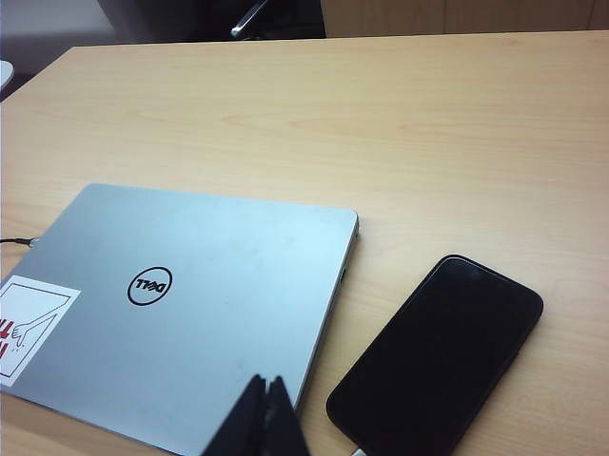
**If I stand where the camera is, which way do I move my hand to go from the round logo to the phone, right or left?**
right

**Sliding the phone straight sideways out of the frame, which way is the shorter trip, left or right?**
right

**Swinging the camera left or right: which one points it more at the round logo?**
left

